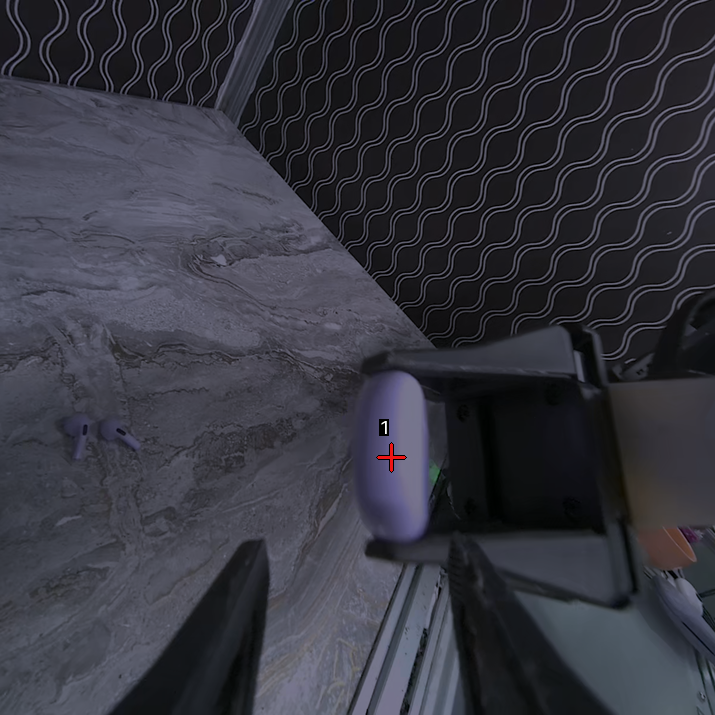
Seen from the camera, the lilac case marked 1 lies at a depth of 4.2 in.
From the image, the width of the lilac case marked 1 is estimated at 0.8 in.
